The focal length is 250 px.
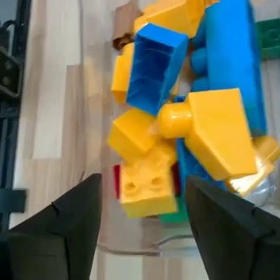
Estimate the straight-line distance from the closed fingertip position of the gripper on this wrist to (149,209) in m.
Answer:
0.105

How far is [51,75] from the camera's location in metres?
0.297

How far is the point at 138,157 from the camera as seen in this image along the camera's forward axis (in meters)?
0.211

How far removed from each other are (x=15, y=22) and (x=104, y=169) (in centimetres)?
22.7

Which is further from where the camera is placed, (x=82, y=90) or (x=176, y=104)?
(x=82, y=90)

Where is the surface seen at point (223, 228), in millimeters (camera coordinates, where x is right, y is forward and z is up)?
(24, 75, -26)

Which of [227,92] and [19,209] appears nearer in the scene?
[227,92]

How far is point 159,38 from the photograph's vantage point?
0.580 feet

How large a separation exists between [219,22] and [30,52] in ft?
0.728

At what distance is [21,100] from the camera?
29.3 centimetres

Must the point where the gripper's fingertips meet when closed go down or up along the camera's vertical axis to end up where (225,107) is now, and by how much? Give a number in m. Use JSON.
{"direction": "up", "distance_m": 0.043}

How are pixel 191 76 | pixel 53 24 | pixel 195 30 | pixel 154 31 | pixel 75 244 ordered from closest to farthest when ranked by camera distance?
pixel 75 244 → pixel 154 31 → pixel 195 30 → pixel 191 76 → pixel 53 24

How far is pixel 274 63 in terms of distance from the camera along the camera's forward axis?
272 millimetres

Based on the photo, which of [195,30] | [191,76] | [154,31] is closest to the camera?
[154,31]

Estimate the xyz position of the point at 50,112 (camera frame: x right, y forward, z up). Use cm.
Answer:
(-10.4, 28.6, 3.2)

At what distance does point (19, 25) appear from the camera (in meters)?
0.319

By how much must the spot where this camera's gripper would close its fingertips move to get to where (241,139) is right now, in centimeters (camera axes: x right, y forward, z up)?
(6.7, 6.8, 2.0)

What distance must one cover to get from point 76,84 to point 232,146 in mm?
192

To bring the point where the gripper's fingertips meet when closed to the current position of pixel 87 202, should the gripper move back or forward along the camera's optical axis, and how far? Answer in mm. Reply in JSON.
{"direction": "back", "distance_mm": 33}

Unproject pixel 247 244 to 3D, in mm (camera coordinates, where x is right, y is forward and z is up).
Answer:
(26, 65, -26)

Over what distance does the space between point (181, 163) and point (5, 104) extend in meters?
0.220

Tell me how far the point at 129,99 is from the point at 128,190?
77mm

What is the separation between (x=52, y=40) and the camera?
309 mm

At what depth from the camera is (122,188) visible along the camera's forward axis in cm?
21.1

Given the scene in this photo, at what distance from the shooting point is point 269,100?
0.867ft

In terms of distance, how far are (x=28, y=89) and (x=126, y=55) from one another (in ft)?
0.432

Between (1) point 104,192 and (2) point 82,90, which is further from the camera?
(2) point 82,90
